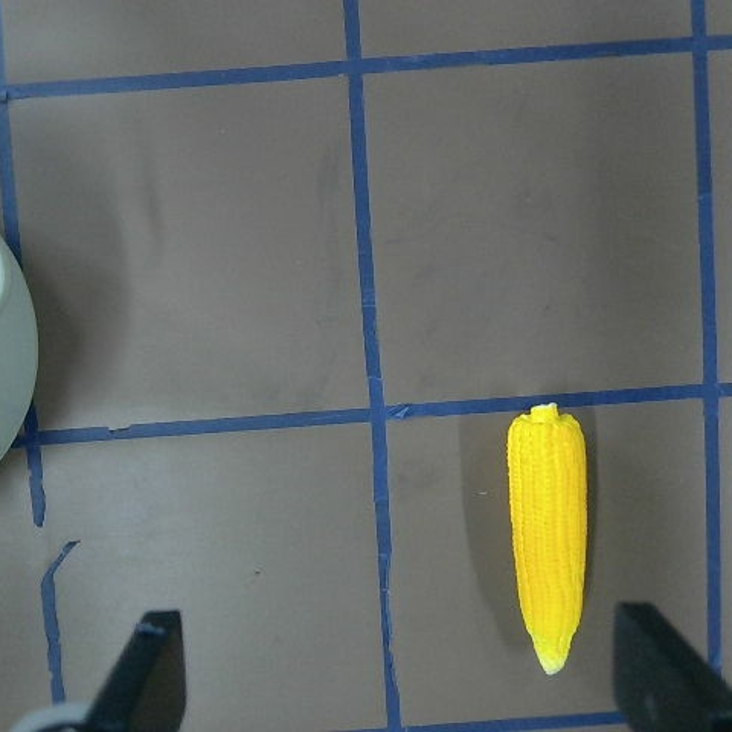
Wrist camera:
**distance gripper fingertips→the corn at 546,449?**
32.0 centimetres

